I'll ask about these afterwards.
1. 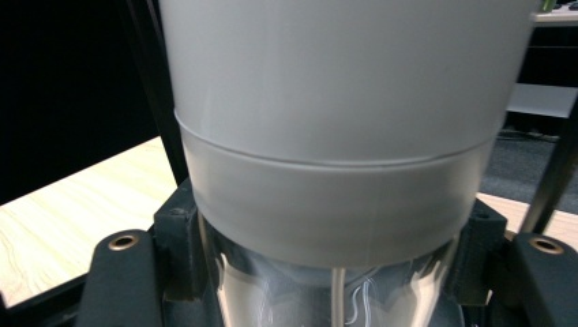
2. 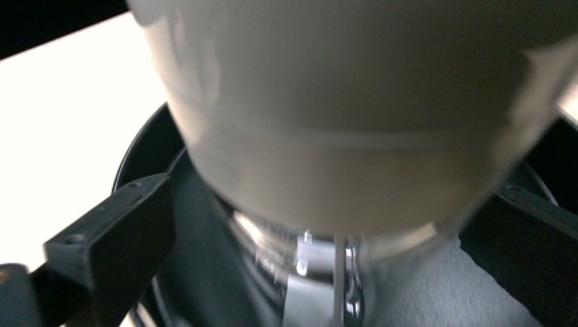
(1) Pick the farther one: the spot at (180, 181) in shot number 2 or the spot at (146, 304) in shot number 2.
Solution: the spot at (180, 181) in shot number 2
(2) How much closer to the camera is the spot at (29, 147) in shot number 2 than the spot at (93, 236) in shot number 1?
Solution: 0.090 m
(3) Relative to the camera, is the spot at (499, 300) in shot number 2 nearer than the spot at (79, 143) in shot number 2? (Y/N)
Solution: Y
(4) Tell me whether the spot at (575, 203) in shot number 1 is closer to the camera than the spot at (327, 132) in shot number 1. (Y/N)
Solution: N
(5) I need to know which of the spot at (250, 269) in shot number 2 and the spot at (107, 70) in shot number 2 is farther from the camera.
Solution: the spot at (107, 70) in shot number 2
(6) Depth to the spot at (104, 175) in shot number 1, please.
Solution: 0.437 m
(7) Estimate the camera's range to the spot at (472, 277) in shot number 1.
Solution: 0.076 m
